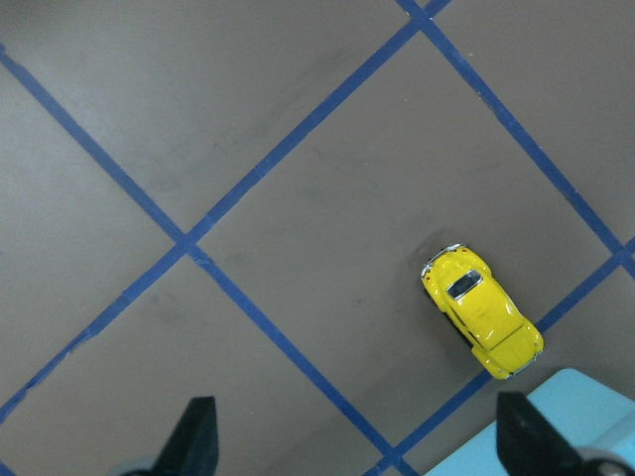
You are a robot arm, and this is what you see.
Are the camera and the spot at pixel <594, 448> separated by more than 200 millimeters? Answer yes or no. Yes.
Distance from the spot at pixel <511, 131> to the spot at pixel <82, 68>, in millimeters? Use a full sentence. The 3D distance between the spot at pixel <82, 68> and the spot at pixel <511, 131> comes to 320 millimeters.
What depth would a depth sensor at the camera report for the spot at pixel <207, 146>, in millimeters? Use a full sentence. The distance between the lens and the spot at pixel <207, 146> is 343 millimeters.
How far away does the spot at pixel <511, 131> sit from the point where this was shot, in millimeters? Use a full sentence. The distance from the camera to the spot at pixel <511, 131> is 343 millimeters.
